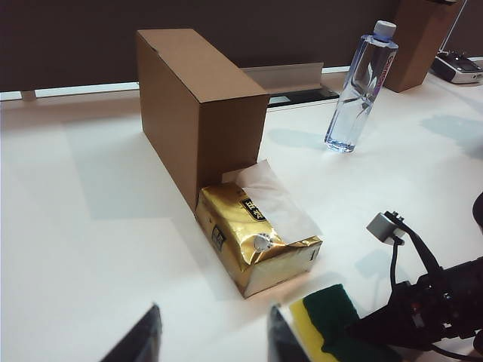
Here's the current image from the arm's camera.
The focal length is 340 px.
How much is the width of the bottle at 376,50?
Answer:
approximately 2.3 inches
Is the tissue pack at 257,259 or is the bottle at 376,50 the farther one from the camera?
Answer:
the bottle
